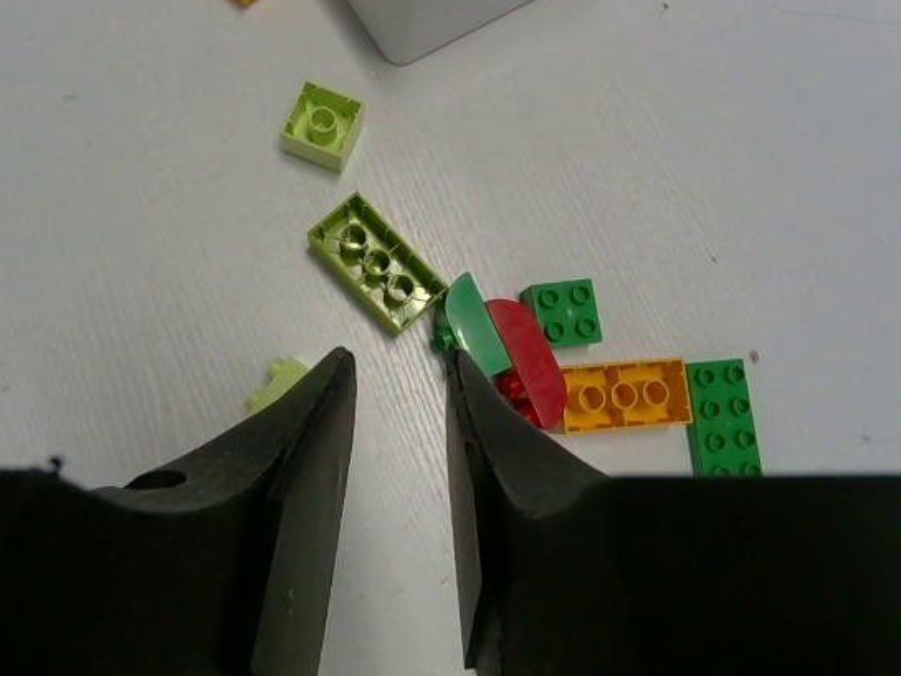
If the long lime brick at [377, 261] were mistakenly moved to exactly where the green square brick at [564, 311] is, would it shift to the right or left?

right

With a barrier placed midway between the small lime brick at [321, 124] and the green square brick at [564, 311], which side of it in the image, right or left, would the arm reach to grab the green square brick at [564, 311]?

right

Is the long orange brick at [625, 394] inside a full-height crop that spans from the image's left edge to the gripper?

no

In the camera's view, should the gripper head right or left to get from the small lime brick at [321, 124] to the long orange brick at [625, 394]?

right

